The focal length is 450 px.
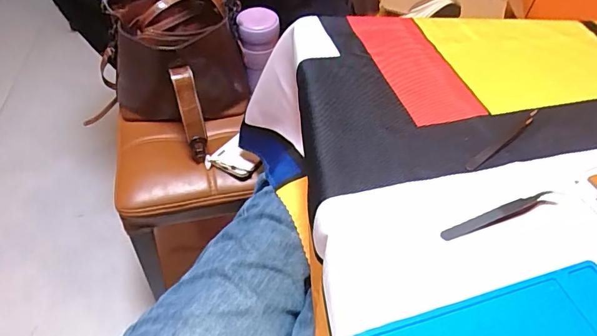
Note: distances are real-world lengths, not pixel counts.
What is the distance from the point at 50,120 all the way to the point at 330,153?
1.388 metres

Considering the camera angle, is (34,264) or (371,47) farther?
(34,264)

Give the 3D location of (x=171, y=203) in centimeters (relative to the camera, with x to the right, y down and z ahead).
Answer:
(-21.8, 6.2, 77.5)

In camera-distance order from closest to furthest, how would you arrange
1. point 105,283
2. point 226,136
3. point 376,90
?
point 376,90 → point 226,136 → point 105,283

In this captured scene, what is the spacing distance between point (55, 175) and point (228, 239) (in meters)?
1.005

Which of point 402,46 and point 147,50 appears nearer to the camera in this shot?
point 402,46

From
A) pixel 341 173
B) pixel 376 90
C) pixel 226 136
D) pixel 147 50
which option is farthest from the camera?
pixel 226 136

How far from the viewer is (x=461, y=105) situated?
47.5 centimetres

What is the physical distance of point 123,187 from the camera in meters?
0.777

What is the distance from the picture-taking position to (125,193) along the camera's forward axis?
766mm

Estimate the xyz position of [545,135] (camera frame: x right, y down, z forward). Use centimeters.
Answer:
(24.9, -3.3, 45.5)

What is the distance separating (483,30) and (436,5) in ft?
0.892

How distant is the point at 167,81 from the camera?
80.4cm

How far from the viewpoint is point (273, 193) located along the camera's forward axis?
1.943 feet

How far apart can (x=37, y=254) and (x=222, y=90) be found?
0.746 metres

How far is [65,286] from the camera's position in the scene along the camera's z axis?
3.854 ft

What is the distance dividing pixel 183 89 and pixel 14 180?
2.997 ft

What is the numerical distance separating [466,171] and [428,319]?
0.158 m

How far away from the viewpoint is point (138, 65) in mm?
790

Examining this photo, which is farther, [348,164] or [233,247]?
[233,247]

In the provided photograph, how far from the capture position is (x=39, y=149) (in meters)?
1.413

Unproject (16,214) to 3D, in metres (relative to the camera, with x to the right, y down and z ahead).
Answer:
(-0.798, 0.132, 1.278)

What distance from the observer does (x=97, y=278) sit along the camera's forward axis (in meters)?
1.170
